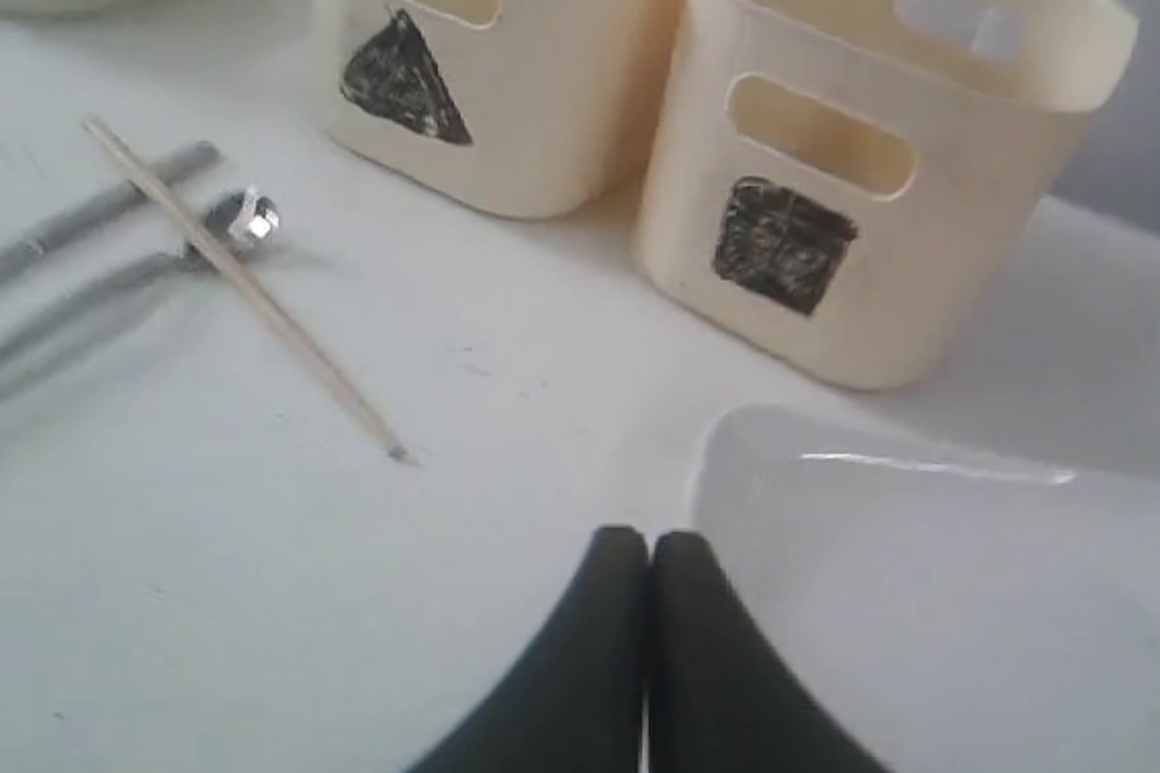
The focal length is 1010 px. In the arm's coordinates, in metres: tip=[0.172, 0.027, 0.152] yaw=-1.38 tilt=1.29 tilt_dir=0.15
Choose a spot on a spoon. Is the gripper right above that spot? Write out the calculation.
Spoon: pixel (248, 219)
Going straight down, the gripper lands: below the image
Offset right in the image ≈ -0.146 m
Offset up in the image ≈ 0.293 m
Image right, in the arm's axes = (cos(yaw), sin(yaw)) = (cos(-1.38), sin(-1.38)) = (0.190, -0.982)
Image up, in the arm's axes = (-sin(yaw), cos(yaw)) = (0.982, 0.190)
Move = offset right × image right + offset up × image up = -0.146 × (0.190, -0.982) + 0.293 × (0.982, 0.190) = (0.260, 0.199) m
Target = tip + move = (0.172, 0.027) + (0.260, 0.199) = (0.432, 0.226) m
Distance to move = √(0.260² + 0.199²) = 0.327 m
Lined up (within 0.02 m)? 0.327 ≥ 0.02, so no
